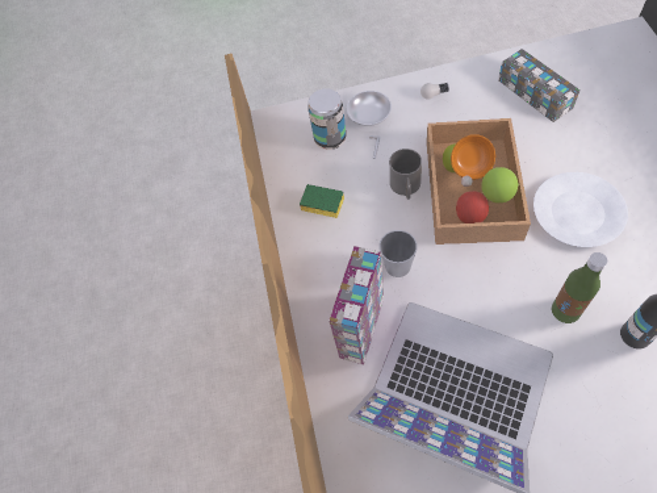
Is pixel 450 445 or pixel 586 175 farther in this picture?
pixel 586 175

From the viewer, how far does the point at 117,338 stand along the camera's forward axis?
2262 millimetres

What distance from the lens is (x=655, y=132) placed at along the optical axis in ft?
4.697

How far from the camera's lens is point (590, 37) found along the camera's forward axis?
1.607 meters

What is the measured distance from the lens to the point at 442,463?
1.114m

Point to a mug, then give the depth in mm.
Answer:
(405, 164), 1432 mm

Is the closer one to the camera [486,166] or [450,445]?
[450,445]

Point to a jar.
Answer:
[327, 118]

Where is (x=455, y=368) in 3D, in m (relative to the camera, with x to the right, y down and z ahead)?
(0.259, 0.250, 1.187)

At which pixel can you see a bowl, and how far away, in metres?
(473, 157), 1.371 metres

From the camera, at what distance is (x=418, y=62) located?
2.807m

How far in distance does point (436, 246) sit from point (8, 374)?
180.7cm

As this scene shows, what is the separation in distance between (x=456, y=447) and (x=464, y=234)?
485 millimetres

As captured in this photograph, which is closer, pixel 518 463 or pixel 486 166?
pixel 518 463

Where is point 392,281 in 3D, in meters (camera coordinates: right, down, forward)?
(0.144, 0.080, 1.310)

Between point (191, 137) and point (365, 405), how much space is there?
77.79 inches

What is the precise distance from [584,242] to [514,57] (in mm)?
538

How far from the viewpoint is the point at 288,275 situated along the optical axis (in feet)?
4.417

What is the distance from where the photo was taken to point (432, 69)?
1.612 metres

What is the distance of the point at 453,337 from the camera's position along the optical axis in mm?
1220
